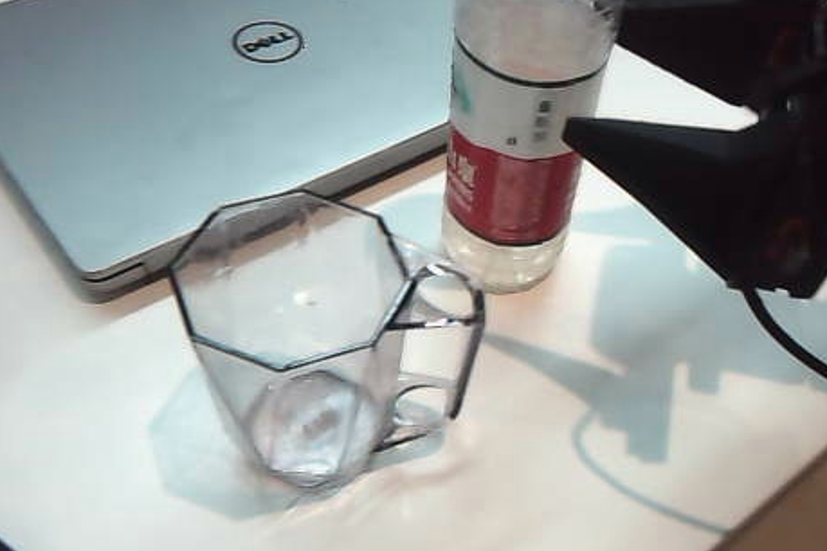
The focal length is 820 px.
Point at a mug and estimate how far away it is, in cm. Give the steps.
Pixel: (301, 299)
Opposite edges: (273, 197), (396, 444)
Span in the image = √((396 - 273)² + (444 - 197)²) = 276 px
Physical span ≈ 11.3 cm
Distance = focal length · physical span / span in the image = 820 · 11.3 / 276 = 33.6 cm
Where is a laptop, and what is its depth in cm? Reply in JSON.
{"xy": [150, 96], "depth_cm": 44.5}
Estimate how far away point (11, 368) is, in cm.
36.3
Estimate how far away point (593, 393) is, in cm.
38.4
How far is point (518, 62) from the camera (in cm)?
29.6
